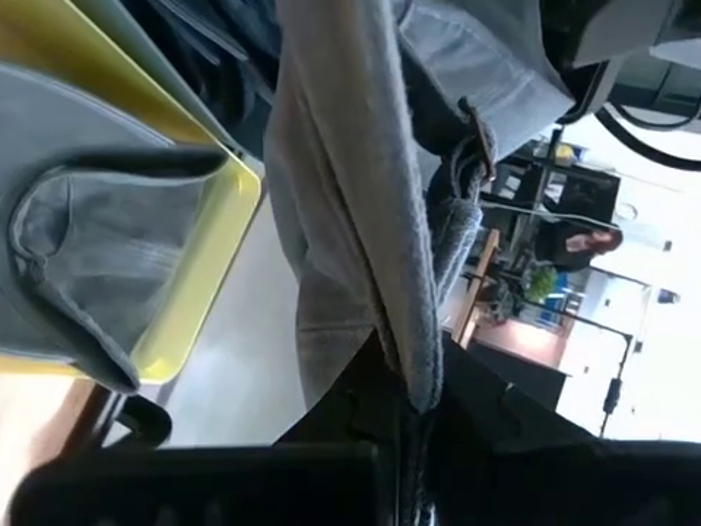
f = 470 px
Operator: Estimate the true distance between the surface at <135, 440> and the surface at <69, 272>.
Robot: 17.9 centimetres
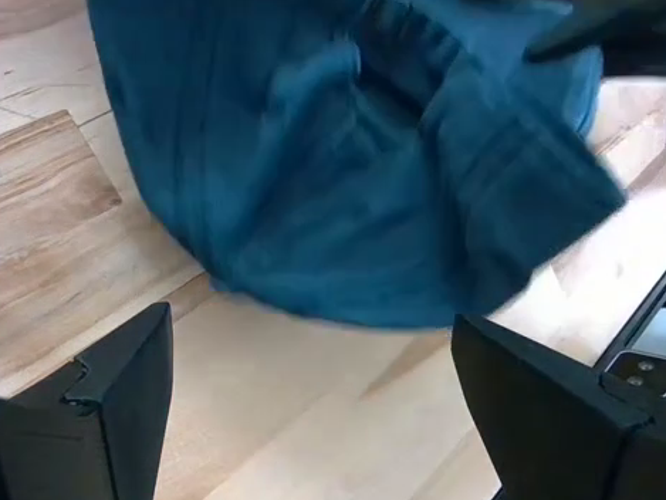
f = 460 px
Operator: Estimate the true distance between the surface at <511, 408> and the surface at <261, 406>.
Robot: 16.6 centimetres
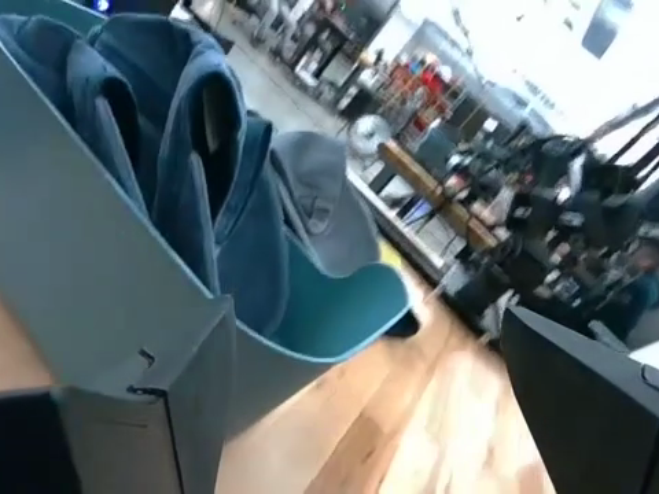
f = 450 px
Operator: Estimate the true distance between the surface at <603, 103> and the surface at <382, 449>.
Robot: 499.7 centimetres
